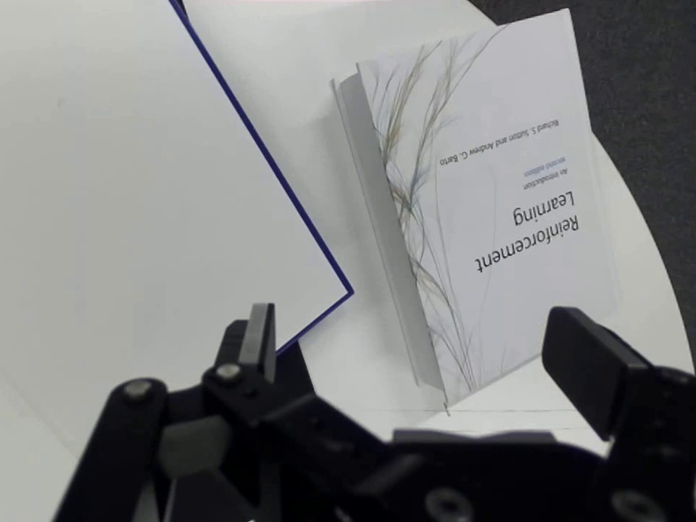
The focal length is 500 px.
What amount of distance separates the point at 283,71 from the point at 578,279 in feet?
0.895

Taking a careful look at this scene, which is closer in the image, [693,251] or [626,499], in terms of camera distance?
[626,499]

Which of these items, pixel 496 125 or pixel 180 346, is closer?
pixel 180 346

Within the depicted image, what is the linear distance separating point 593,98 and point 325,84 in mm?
1382

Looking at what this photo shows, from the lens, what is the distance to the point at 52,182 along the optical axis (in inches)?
9.91

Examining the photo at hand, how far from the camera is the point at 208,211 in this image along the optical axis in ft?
0.972

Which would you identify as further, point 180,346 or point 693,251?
point 693,251

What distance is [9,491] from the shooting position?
0.247 meters

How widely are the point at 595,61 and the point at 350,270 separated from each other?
4.685 feet

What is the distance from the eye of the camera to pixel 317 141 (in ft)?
1.090

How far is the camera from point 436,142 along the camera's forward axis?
12.93 inches

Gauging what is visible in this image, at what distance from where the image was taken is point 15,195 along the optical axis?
0.801 ft

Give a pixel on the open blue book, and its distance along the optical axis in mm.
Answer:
[71,166], 256 mm

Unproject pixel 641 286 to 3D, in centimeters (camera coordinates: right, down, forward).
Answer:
(28.0, 2.5, 49.9)

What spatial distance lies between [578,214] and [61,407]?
0.376 metres

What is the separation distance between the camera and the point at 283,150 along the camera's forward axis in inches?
12.65

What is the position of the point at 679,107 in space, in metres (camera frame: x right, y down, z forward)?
(1.032, -0.480, 1.636)

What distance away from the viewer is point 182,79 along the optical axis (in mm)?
280
